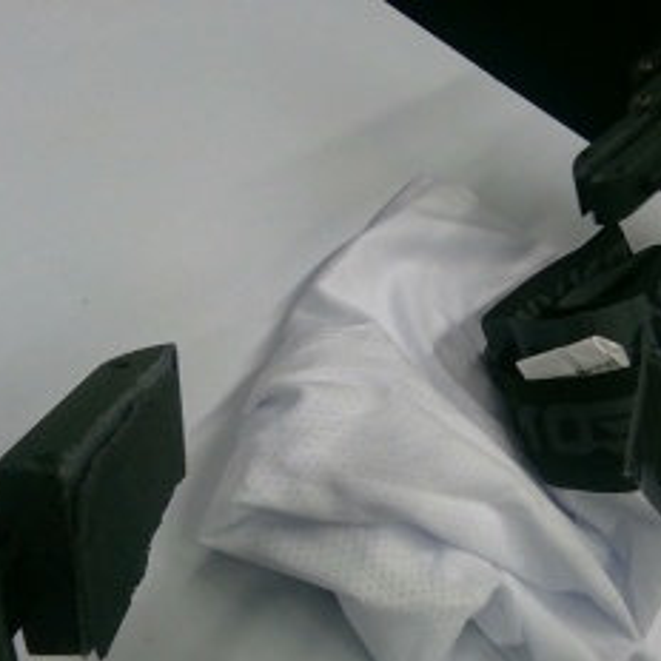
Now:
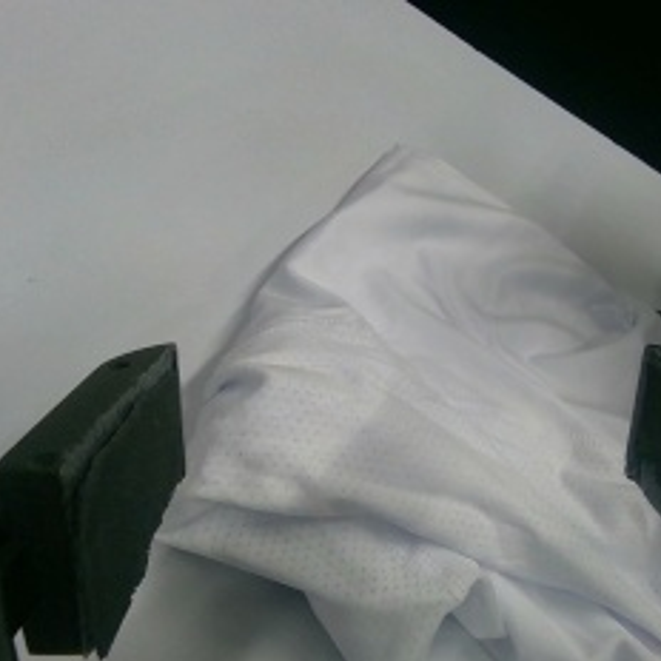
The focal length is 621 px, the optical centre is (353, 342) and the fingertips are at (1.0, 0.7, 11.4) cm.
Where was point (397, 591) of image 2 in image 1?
[424, 595]
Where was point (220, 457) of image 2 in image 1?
[261, 466]
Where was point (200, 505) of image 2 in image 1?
[243, 511]
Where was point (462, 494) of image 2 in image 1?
[484, 501]
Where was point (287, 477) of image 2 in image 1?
[323, 485]
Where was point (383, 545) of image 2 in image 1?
[411, 552]
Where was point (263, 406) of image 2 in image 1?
[300, 419]
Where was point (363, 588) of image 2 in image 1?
[392, 591]
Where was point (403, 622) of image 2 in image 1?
[428, 624]
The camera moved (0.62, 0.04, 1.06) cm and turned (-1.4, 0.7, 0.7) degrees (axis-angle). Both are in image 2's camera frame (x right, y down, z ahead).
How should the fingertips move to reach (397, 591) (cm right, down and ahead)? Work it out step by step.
In image 1: (424, 595)
Lens distortion: small
Without the rotation = (424, 595) rotated by (1.4, -0.7, -0.7) degrees = (419, 576)
Parallax in x = 419 - 397 = 22 px
Pixels from centre = 419 - 353 = 66 px
Depth = (focal length × move right - pixels from centre × move ahead) / parallax = (621 × 0.62 - 66 × 1.06) / 22 = (385.02 - 69.96) / 22 = 315.06 / 22 = 14.3 cm
Right of the camera = (x - centre x) × depth / focal length = (397 - 353) × 14.3 / 621 = 1.0 cm
Down from the camera = (y - centre y) × depth / focal length = (591 - 342) × 14.3 / 621 = 5.7 cm
Offset = (right, down, depth) - fingertips = (1.0, 5.7, 14.3) - (1.0, 0.7, 11.4) = (0.0, 5.0, 2.9) cm
Would the fingertips close on that exact spot? no
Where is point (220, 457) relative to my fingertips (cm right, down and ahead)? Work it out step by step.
In image 1: (261, 466)
Lens distortion: small
Without the rotation = (261, 466) rotated by (1.4, -0.7, -0.7) degrees = (255, 452)
Parallax in x = 255 - 220 = 35 px
Pixels from centre = 255 - 353 = -98 px
Depth = (focal length × move right - pixels from centre × move ahead) / parallax = (621 × 0.62 - (-98) × 1.06) / 35 = (385.02 - (-103.88)) / 35 = 488.9 / 35 = 14.0 cm
Right of the camera = (x - centre x) × depth / focal length = (220 - 353) × 14.0 / 621 = -3.0 cm
Down from the camera = (y - centre y) × depth / focal length = (457 - 342) × 14.0 / 621 = 2.6 cm
Offset = (right, down, depth) - fingertips = (-3.0, 2.6, 14.0) - (1.0, 0.7, 11.4) = (-4.0, 1.9, 2.6) cm
Would the fingertips close on that exact spot? no
